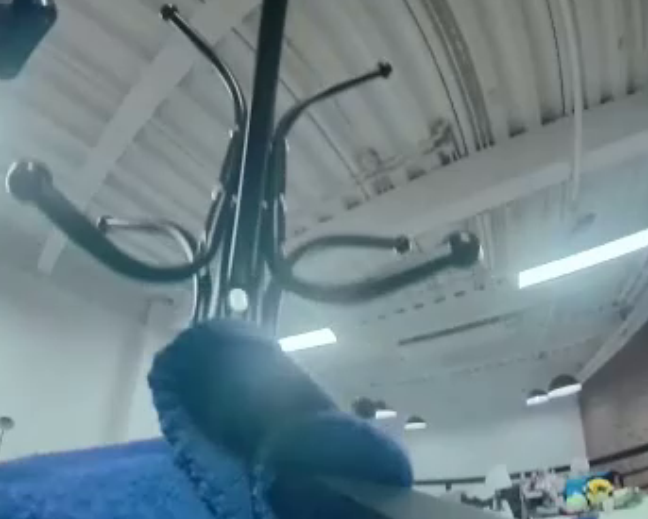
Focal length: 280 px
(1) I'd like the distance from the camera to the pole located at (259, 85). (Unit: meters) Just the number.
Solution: 0.155
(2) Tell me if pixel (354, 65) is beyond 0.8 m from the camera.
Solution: Yes
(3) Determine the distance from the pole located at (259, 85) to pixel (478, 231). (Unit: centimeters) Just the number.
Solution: 279.6
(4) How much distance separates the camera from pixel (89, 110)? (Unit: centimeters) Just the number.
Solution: 138.5
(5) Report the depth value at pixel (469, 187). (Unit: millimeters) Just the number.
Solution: 1851
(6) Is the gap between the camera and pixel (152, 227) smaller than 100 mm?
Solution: No
